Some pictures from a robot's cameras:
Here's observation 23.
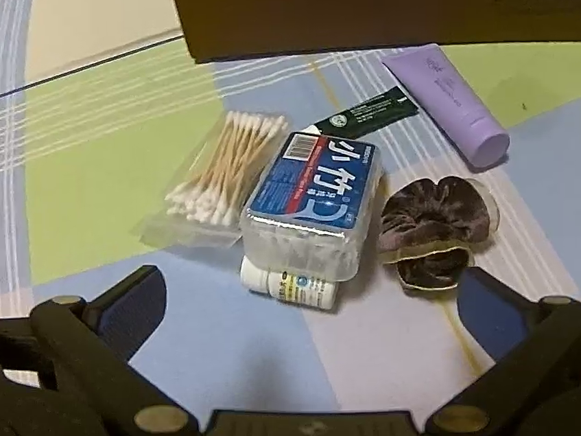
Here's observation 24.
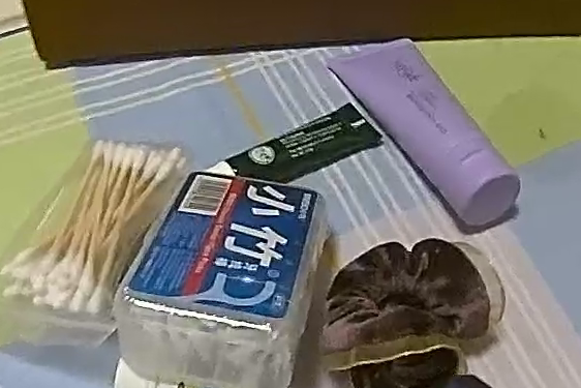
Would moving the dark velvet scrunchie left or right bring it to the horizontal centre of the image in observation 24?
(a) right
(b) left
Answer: b
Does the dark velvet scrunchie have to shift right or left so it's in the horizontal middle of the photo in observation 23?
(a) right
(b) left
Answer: b
